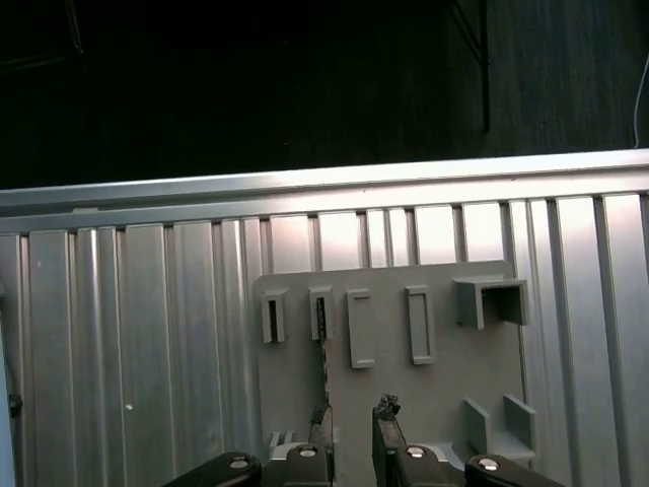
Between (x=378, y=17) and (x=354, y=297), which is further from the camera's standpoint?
(x=378, y=17)

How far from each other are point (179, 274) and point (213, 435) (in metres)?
0.133

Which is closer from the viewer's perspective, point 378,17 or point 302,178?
point 302,178

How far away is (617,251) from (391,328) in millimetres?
201

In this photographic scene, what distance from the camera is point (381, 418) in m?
0.151

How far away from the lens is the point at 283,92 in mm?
1167

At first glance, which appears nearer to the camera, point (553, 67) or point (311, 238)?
point (311, 238)

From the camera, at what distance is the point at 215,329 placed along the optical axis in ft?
1.068

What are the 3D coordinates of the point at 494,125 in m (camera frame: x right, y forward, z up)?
(0.502, 1.169, 0.362)

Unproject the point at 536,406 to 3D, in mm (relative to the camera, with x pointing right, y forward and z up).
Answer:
(174, 324, -128)

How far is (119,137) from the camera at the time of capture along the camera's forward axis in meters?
1.152

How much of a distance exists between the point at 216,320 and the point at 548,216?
288 millimetres

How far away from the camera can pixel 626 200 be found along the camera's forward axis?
334 mm

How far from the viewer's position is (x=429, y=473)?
4.13 inches

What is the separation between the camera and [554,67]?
1.193 meters

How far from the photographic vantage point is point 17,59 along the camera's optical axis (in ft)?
3.419

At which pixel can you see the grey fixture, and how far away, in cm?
[447, 386], 31.8 cm

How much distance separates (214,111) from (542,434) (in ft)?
3.663
